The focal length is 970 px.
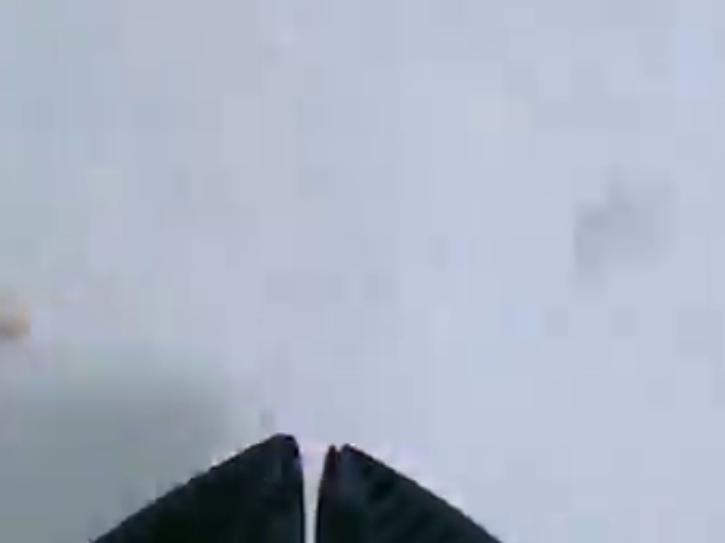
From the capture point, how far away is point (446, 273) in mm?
184

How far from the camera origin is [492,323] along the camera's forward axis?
18.6 centimetres

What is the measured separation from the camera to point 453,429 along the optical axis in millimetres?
179

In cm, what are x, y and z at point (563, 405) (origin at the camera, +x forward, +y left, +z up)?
(18.9, -3.9, -2.6)

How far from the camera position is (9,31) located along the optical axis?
16.1 cm

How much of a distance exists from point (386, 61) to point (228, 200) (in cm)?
4.2

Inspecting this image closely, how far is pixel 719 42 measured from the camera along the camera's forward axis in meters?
0.216

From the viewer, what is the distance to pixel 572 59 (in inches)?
7.92

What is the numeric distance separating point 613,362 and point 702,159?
0.050 meters

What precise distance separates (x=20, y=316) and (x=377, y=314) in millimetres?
61

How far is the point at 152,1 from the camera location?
170 millimetres

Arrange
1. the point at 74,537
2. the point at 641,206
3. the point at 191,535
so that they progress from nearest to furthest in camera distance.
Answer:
the point at 191,535 → the point at 74,537 → the point at 641,206

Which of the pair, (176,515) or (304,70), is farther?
(304,70)

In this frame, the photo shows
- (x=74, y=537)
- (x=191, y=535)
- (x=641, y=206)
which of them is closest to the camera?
(x=191, y=535)

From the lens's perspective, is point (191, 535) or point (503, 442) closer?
point (191, 535)

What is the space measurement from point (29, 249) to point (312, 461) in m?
0.059

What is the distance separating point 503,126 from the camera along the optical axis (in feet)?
0.633

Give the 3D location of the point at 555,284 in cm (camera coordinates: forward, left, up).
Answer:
(19.3, -3.8, -0.3)

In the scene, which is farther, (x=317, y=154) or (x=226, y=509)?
(x=317, y=154)

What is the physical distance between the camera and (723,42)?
0.216 meters

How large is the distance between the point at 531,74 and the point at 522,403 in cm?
6.6

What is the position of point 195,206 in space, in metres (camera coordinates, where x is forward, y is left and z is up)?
(0.167, 0.029, 0.011)
